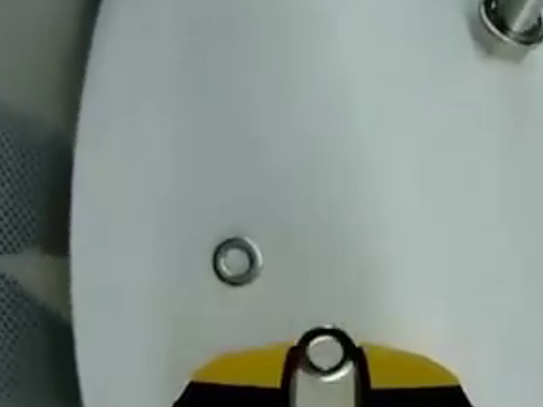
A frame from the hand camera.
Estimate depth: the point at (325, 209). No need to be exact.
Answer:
Its depth is about 15 centimetres.
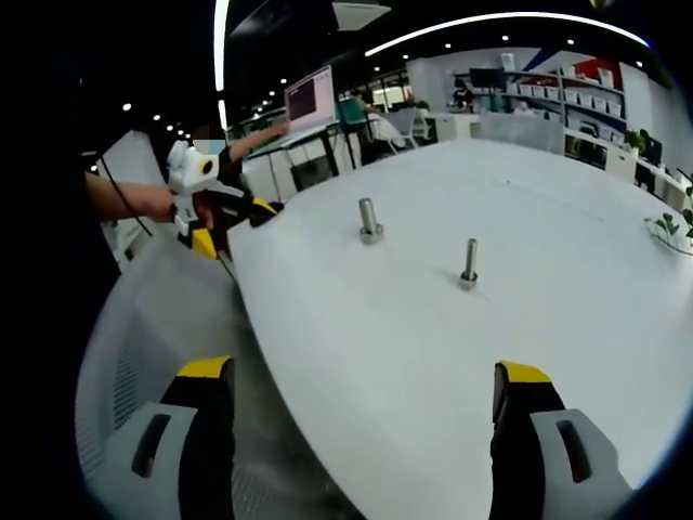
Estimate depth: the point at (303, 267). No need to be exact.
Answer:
Its depth is about 33 centimetres.
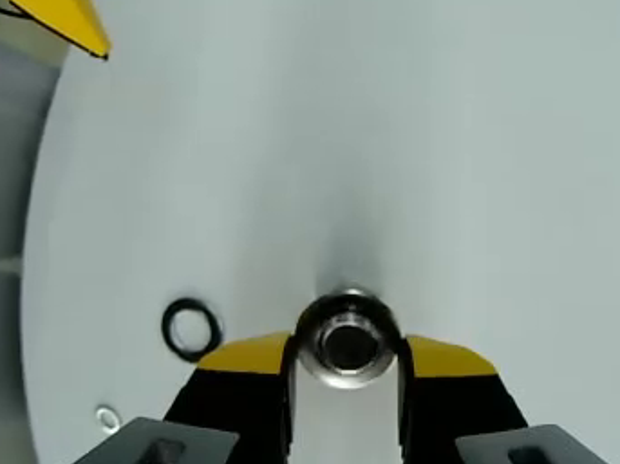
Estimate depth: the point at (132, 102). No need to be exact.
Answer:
Its depth is about 20 centimetres.
